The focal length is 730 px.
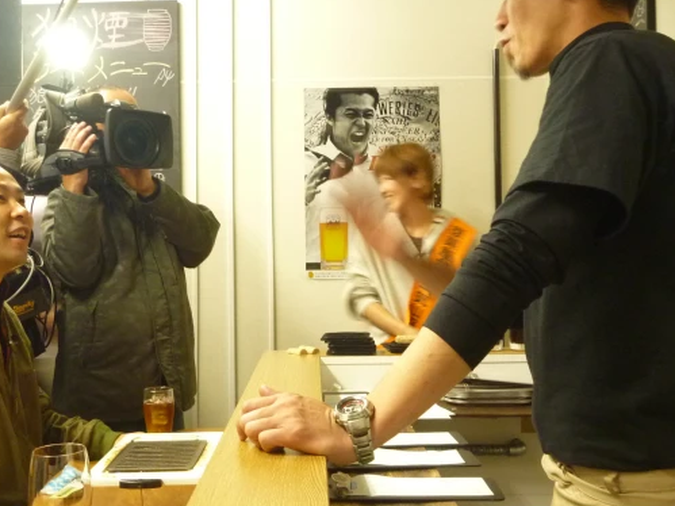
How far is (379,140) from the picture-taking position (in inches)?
101

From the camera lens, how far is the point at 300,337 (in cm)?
259

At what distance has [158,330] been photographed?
2465mm

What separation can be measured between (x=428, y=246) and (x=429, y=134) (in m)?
0.40

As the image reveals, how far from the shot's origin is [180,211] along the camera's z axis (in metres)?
2.46

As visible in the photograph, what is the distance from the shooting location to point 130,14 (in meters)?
2.49

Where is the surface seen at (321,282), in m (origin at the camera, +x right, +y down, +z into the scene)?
(-0.06, 0.10, 2.60)

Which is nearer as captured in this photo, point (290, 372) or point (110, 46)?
point (290, 372)

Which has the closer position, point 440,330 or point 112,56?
point 440,330

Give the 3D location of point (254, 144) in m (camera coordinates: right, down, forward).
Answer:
(-0.29, -0.38, 2.56)

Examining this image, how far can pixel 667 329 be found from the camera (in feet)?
2.70

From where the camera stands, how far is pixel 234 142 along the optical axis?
256 centimetres

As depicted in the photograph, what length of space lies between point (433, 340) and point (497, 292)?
0.26 feet

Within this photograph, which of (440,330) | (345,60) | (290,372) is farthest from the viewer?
(345,60)

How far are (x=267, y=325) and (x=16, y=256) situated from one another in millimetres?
945

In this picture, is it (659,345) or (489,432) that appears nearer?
(659,345)

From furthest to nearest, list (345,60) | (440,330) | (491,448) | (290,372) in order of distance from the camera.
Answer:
(345,60), (491,448), (290,372), (440,330)

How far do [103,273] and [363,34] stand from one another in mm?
1223

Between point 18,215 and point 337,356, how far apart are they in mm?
953

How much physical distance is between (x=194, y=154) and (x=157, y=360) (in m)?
0.72

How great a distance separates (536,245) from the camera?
28.7 inches

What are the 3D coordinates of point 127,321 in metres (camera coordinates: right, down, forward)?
(-0.70, 0.23, 2.43)

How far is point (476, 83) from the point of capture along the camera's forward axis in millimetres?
2582
